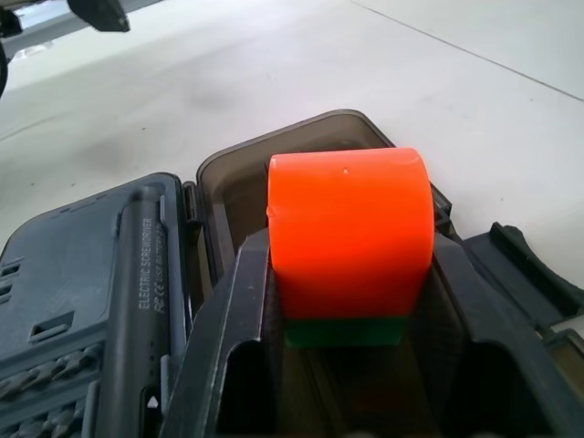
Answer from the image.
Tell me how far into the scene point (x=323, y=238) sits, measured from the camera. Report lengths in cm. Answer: approx. 6.8 cm
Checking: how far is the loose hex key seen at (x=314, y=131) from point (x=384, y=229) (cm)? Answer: no loose hex key in this image
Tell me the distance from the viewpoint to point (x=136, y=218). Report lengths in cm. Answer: approx. 13.3 cm
